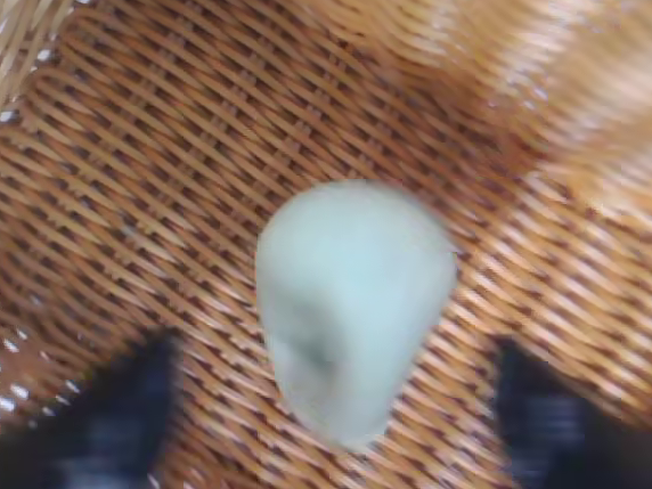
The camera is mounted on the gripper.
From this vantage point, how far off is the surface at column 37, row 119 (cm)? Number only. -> 17.9
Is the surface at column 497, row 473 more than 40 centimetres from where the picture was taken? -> no
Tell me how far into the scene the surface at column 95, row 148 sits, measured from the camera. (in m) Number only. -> 0.178
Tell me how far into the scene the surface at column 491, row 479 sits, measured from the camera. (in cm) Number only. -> 17.3
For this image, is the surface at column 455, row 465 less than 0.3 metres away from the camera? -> yes
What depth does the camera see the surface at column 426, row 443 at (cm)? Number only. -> 17.4
